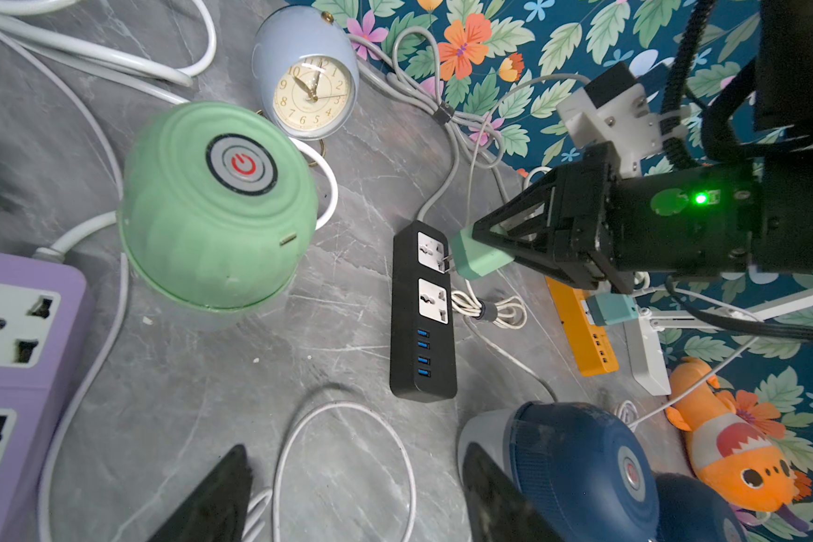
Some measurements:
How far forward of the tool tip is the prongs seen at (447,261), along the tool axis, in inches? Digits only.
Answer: 9.0
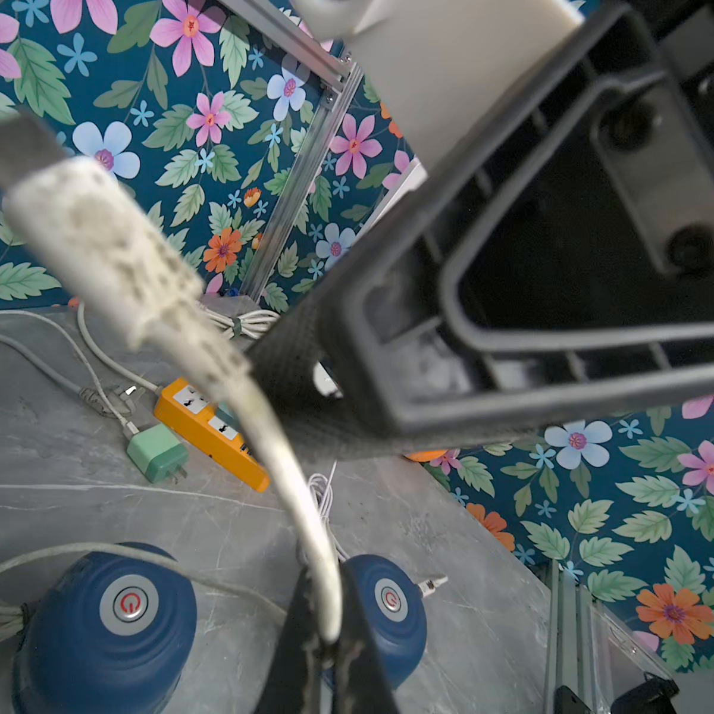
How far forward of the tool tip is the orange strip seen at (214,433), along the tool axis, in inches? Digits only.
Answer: 12.1
